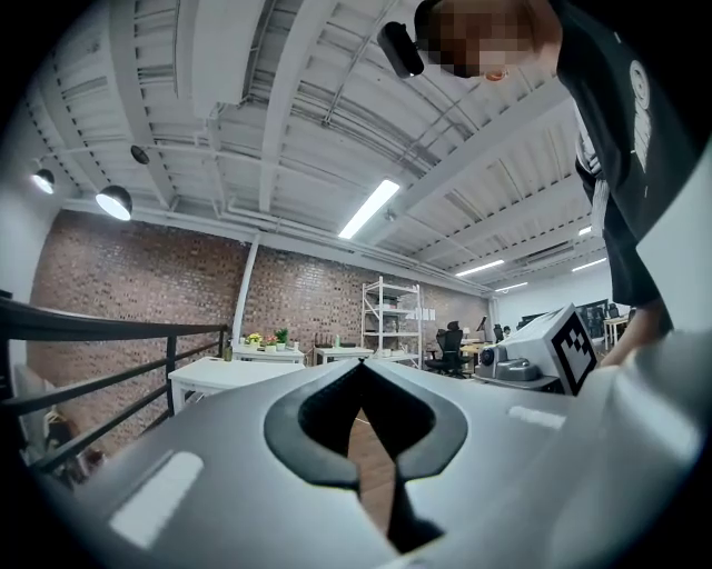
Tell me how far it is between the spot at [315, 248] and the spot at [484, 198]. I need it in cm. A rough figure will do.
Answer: 298 cm
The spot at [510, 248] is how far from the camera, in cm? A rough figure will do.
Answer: 339 cm
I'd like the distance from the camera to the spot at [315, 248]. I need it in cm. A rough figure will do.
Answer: 302 cm
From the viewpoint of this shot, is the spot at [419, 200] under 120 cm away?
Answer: no
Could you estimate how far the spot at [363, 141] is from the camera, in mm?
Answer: 1504 mm
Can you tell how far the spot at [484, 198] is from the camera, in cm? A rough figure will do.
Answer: 212 cm
